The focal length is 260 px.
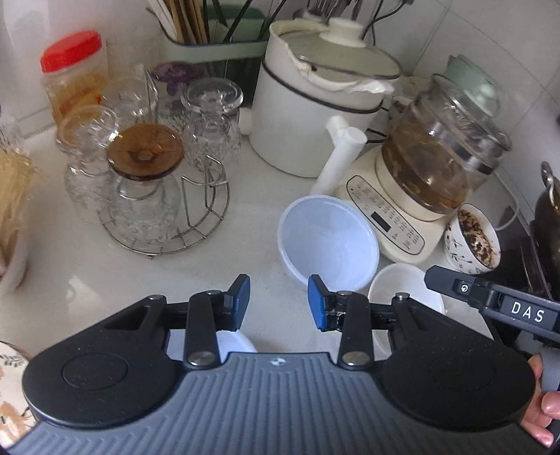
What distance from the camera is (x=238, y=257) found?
0.287 meters

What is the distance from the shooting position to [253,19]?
31.5cm

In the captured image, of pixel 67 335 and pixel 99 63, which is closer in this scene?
pixel 67 335

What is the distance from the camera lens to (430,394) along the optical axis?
4.2 cm

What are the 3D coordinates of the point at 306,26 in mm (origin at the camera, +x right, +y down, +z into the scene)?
(37, -269, 291)

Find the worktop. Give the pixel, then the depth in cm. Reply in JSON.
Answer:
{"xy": [245, 216], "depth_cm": 31.7}

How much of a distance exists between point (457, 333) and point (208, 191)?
30.2 centimetres

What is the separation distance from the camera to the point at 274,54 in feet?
0.837

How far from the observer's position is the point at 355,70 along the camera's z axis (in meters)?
0.235

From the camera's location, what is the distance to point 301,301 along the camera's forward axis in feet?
0.913

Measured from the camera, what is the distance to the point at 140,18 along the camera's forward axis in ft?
0.831

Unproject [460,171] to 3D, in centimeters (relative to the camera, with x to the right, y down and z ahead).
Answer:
(22.7, -6.1, 26.9)

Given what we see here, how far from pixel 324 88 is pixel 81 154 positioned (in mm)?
242

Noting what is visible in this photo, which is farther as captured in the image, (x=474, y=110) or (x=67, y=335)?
(x=474, y=110)

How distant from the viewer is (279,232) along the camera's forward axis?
0.866 ft

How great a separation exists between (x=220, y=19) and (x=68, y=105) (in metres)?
0.243

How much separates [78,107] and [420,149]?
45.4cm

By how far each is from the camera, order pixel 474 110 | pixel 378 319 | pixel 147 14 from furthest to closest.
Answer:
pixel 147 14
pixel 474 110
pixel 378 319
